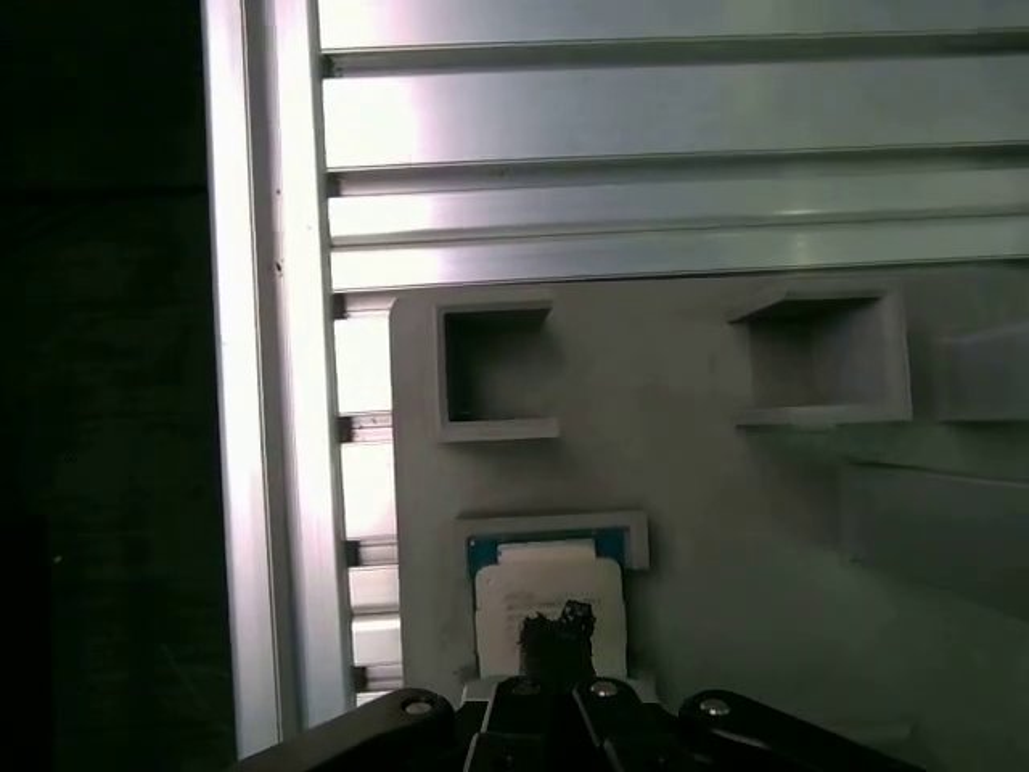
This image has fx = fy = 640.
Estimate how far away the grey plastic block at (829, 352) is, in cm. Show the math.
Physical size ≈ 4.7 cm
Edge pixels: (749, 358), (906, 348)
Size in the image = √((906 − 749)² + (358 − 348)²) = 157 px
Distance from the camera = focal length × physical size / size in the image = 640 × 4.7 / 157 = 19.2 cm
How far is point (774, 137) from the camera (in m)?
0.21
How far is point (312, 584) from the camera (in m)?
0.20
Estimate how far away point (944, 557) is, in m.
0.16
